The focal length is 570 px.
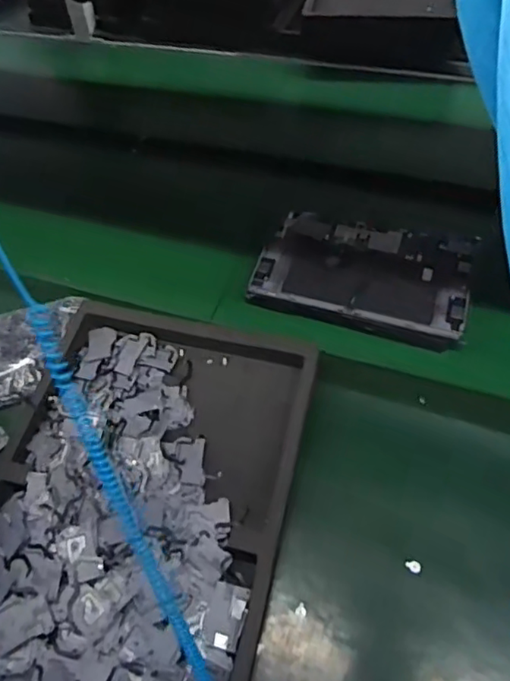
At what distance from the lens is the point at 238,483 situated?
1.870ft

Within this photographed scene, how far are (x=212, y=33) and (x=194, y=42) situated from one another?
0.048 meters

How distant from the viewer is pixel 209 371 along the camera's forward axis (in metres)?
0.640

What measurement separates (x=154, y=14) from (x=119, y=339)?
2.686 feet

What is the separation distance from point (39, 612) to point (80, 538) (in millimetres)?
64

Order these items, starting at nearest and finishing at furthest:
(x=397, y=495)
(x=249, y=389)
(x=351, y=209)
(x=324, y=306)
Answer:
(x=397, y=495), (x=249, y=389), (x=324, y=306), (x=351, y=209)

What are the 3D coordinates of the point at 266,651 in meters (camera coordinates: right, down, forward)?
(0.008, 0.263, 0.509)

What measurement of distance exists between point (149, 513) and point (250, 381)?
174 mm

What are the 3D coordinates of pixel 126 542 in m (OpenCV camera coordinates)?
(-0.116, 0.179, 0.517)

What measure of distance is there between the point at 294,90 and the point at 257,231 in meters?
0.447

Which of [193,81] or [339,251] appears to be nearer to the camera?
[339,251]

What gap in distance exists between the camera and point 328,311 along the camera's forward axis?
68.8 cm

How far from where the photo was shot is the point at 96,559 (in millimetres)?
506

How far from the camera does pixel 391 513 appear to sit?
556 millimetres

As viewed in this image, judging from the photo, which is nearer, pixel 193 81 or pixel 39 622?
pixel 39 622

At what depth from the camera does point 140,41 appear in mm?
1167

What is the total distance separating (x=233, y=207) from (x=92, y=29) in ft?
2.200

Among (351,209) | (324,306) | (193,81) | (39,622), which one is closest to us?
(39,622)

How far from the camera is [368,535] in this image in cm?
55.8

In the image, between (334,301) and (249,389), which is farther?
(334,301)

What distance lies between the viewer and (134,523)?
52.7 cm

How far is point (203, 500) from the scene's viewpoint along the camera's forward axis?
0.554 metres

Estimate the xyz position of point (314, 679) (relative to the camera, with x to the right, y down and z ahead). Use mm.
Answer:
(47, 274, 492)
